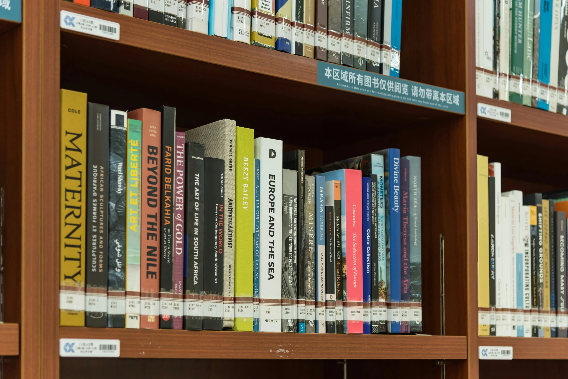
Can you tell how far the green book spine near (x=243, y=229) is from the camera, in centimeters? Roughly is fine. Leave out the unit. 140
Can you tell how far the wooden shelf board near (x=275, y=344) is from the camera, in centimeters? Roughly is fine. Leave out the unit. 138
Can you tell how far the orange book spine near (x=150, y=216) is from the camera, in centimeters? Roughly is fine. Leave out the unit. 132
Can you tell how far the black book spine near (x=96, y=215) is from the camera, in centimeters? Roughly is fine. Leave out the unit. 127
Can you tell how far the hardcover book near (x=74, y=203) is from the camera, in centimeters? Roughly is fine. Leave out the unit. 126
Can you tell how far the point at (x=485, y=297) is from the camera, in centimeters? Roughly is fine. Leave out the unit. 164
